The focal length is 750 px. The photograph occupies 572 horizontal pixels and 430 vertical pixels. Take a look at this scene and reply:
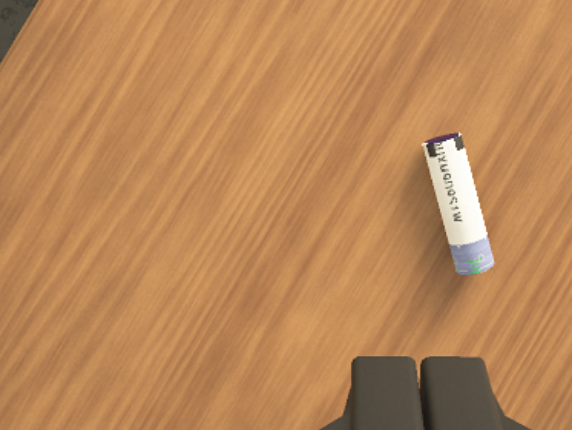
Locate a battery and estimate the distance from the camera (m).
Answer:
(459,203), 0.261 m

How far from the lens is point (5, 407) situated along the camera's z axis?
0.903ft

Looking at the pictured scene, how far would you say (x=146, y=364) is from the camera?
27.7cm

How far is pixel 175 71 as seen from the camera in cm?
26.0

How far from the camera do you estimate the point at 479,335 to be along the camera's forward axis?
285 mm

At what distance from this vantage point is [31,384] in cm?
27.5
